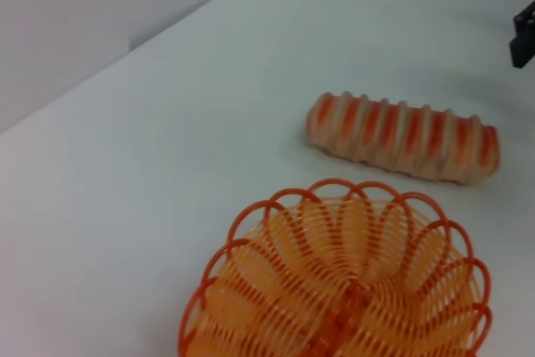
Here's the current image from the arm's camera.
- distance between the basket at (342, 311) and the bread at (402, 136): 14.8 cm
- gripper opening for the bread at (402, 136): 5.0 cm
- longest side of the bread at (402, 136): 13.7 cm
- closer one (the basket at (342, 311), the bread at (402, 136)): the basket
